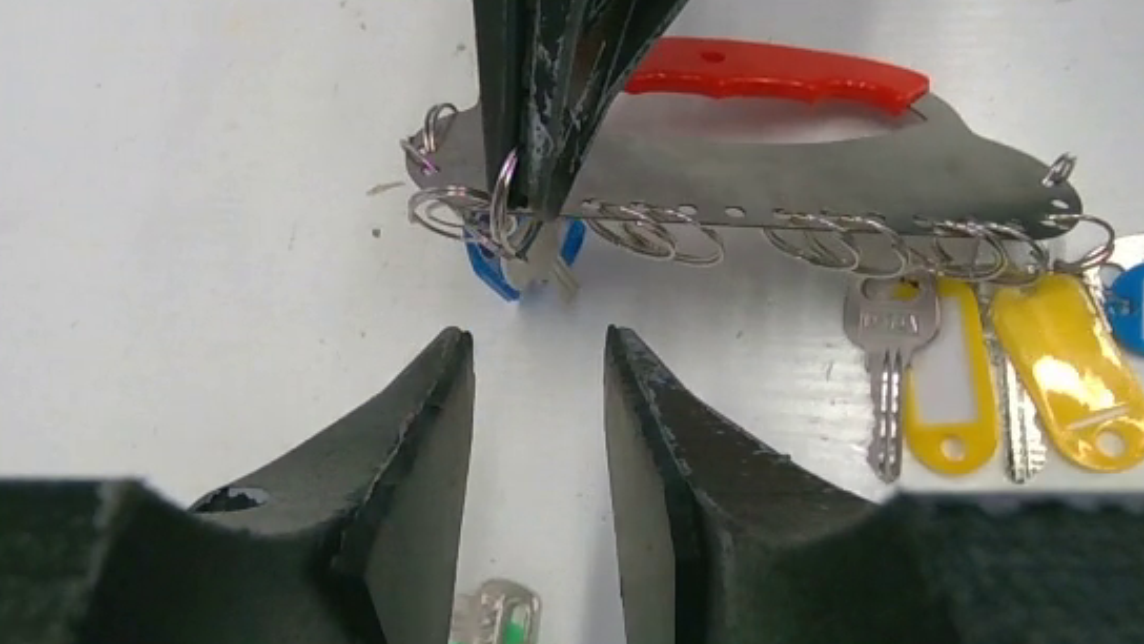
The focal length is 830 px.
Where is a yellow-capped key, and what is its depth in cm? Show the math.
Pixel: (1098, 417)
Edges: (1032, 286), (1123, 467)
Apparent size = √((1123 − 1032)² + (467 − 286)²) = 203 px
Real size ≈ 4.4 cm
Distance from the camera = focal length × real size / apparent size = 830 × 4.4 / 203 = 18.0 cm
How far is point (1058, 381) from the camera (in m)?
0.193
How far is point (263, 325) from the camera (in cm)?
29.4
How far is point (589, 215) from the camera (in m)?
0.178
